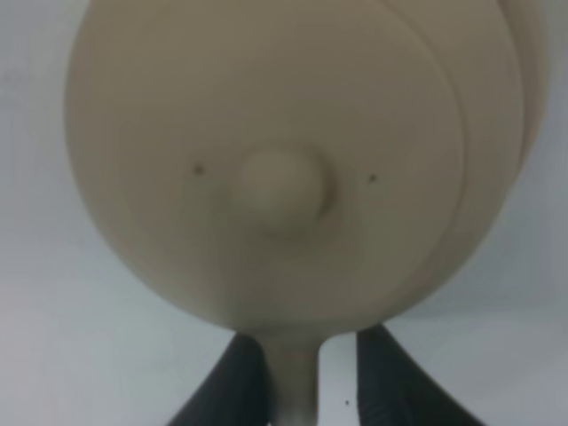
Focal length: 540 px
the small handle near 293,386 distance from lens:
0.11 metres
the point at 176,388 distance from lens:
0.19 metres
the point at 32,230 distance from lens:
0.17 metres
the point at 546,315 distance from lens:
0.16 metres
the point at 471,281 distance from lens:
0.16 metres
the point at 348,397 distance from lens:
0.18 metres
